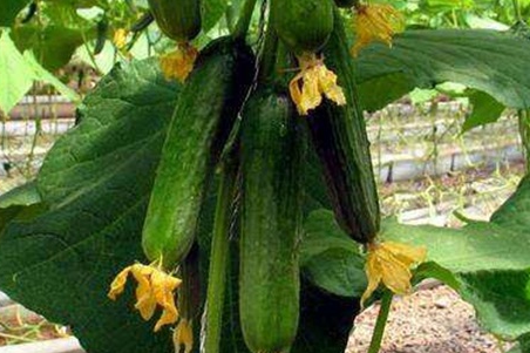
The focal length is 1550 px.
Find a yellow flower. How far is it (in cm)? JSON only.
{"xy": [149, 291], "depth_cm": 75.7}
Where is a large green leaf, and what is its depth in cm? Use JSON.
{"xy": [473, 69], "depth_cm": 98.4}
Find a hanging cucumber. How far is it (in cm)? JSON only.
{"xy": [270, 228], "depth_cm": 78.2}
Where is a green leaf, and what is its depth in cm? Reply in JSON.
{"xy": [111, 238], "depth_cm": 96.5}
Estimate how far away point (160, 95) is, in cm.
100.3
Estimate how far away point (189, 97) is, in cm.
81.0
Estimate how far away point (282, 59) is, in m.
0.814
